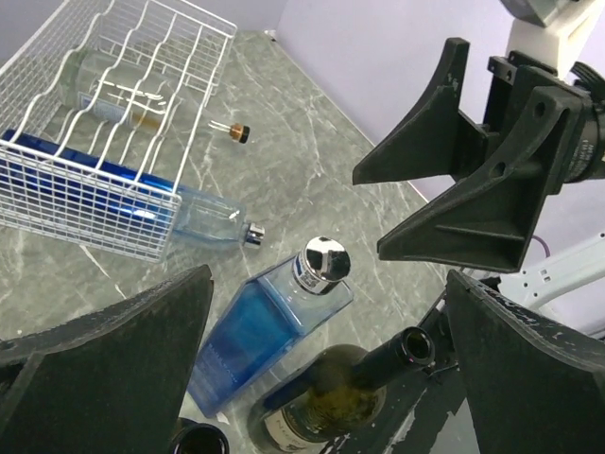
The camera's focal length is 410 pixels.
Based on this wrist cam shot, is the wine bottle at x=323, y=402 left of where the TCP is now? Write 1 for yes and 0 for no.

1

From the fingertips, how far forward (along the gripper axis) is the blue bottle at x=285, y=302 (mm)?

55 millimetres

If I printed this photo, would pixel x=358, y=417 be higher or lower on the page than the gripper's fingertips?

lower

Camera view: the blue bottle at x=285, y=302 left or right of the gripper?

left

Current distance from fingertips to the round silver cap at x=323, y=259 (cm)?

11.5 centimetres

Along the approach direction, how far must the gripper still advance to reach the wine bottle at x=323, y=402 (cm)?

2.2 centimetres

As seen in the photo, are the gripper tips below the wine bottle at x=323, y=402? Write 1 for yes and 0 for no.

0

